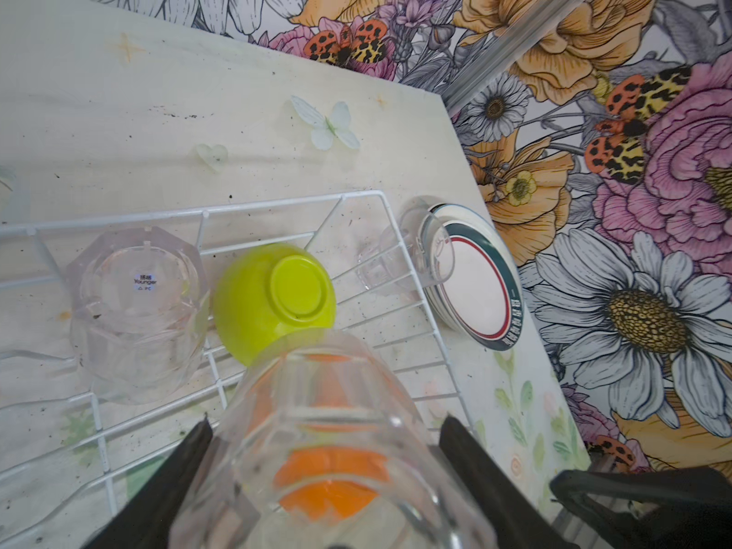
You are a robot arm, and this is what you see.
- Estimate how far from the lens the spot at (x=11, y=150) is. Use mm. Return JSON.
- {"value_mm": 209}
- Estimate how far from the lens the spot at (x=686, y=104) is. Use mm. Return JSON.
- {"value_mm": 497}
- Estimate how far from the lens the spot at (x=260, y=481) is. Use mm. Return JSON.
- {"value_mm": 68}
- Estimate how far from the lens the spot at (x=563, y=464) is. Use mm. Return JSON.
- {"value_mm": 535}
